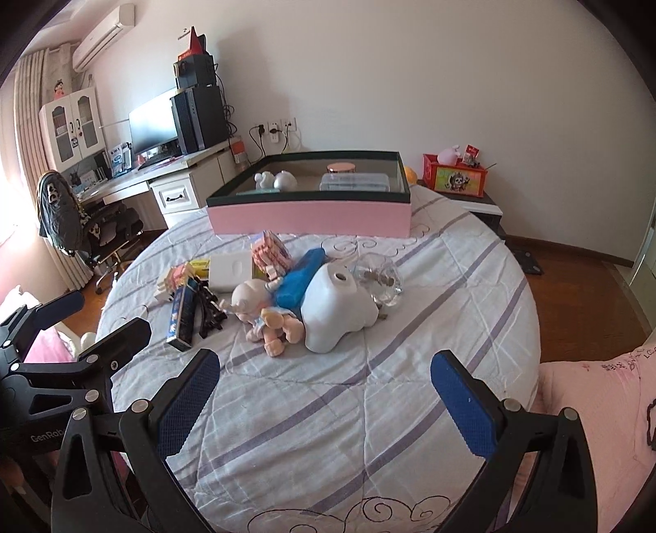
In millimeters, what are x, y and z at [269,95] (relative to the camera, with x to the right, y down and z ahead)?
(-313, -1082, 1158)

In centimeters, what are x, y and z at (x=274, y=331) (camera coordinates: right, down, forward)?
(-3.8, 3.9, 19.2)

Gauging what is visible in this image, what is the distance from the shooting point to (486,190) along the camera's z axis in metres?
1.285

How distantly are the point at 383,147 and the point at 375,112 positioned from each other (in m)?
0.214

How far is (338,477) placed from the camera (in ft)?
0.377

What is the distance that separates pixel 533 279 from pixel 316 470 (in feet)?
5.540

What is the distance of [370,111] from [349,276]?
136.5 cm

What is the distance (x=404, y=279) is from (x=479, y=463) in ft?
0.597

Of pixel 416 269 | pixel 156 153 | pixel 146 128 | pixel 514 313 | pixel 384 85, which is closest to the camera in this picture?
pixel 514 313

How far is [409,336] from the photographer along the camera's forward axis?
19.1 centimetres

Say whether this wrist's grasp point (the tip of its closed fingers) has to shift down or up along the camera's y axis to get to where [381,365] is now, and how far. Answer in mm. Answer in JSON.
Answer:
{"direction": "down", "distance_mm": 26}

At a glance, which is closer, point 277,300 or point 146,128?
point 277,300

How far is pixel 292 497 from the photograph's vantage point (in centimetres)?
10.6

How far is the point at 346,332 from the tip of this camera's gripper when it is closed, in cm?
6.3

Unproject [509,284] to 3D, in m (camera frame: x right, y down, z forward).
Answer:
(0.199, 0.003, 0.218)

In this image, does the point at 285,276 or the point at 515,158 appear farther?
the point at 515,158

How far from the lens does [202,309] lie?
0.743 ft

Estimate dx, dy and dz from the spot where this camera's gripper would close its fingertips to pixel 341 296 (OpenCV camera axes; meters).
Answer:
(0.011, -0.026, 0.042)

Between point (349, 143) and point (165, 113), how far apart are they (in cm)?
120.9

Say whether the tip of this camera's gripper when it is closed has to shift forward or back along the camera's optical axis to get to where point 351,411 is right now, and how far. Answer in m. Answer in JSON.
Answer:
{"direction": "forward", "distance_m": 0.021}

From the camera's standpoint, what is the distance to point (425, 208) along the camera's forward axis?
0.356 metres

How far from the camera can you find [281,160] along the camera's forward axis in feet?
1.622

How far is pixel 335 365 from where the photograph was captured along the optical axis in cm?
18.0

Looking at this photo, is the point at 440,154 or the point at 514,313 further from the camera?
the point at 440,154

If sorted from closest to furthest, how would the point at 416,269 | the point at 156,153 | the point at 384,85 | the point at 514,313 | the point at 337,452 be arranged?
the point at 337,452, the point at 514,313, the point at 416,269, the point at 384,85, the point at 156,153

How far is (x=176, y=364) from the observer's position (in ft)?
0.607

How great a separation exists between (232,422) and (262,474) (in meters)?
0.043
